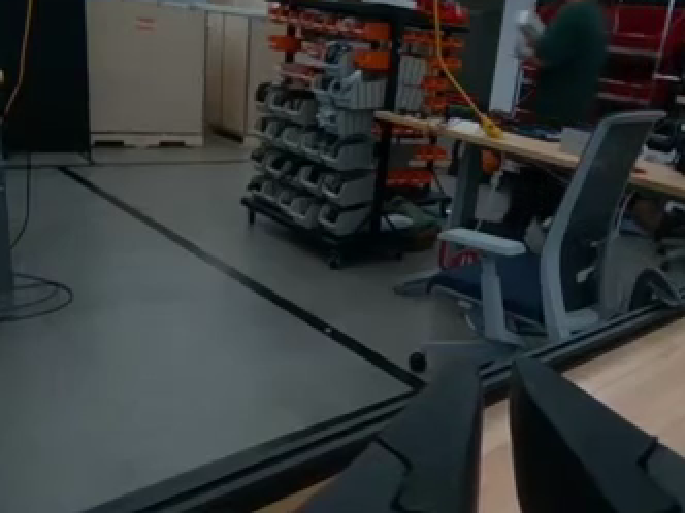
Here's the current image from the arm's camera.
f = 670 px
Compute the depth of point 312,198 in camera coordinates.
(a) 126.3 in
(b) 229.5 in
a

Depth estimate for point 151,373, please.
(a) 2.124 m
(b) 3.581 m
a

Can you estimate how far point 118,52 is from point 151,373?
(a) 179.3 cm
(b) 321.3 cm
b

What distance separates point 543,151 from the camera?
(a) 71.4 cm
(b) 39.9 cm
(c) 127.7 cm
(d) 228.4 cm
d

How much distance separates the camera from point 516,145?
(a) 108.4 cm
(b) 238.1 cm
b

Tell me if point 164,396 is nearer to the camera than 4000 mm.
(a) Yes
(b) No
a

